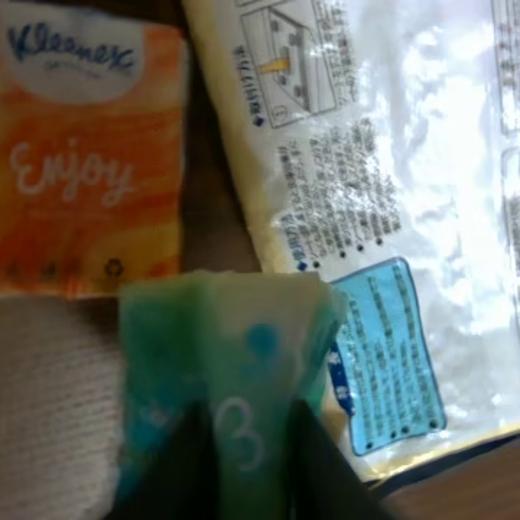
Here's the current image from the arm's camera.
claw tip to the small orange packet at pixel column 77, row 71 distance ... 9.0 centimeters
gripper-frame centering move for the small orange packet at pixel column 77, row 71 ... 3.9 centimeters to the left, 6.4 centimeters up
